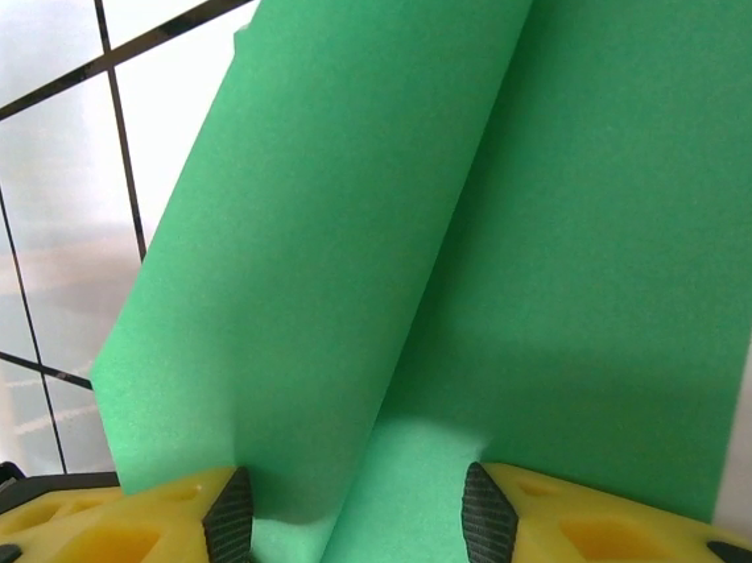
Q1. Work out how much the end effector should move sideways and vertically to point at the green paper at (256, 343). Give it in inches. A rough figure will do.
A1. left: 1 / up: 1

